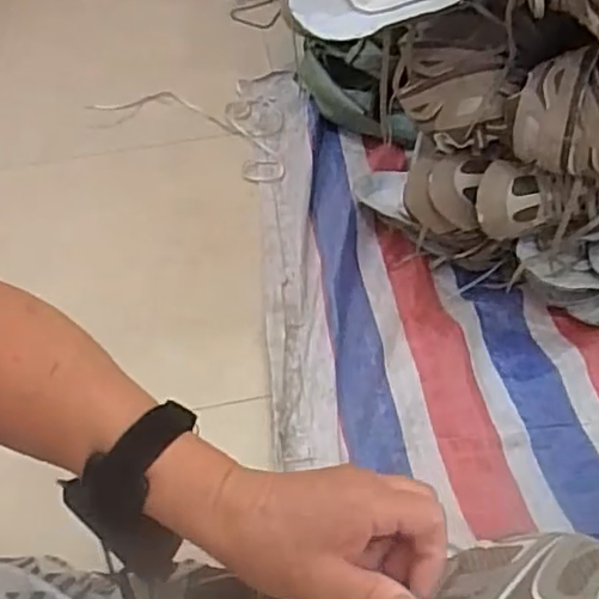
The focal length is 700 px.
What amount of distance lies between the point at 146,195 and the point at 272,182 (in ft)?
0.771

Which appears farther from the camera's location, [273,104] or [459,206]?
[273,104]

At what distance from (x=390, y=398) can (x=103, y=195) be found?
702 millimetres

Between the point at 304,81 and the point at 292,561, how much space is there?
1158 mm

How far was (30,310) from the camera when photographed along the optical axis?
0.376m

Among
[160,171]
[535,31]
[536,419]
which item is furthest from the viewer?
[160,171]

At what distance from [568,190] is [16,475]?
811 mm

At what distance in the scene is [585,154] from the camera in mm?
800

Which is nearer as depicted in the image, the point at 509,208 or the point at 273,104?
the point at 509,208

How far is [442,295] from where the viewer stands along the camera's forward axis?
102.3 centimetres

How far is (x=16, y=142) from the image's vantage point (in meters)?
1.436

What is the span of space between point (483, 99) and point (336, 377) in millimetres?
403

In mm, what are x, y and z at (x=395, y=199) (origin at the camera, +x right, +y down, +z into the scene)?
(155, -164, 1117)

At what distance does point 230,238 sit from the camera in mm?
1188

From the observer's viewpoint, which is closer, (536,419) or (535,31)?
(535,31)

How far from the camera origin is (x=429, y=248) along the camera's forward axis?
1056 mm

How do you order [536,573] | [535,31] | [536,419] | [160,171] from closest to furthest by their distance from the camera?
1. [536,573]
2. [535,31]
3. [536,419]
4. [160,171]

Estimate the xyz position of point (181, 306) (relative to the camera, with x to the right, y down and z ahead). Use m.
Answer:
(-0.185, 0.009, 1.113)

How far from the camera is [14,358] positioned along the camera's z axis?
354mm

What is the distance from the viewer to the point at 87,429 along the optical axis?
1.177ft

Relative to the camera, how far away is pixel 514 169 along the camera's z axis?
87.0cm

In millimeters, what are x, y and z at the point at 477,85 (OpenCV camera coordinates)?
(220, -264, 842)

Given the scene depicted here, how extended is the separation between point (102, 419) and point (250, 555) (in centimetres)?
10.0
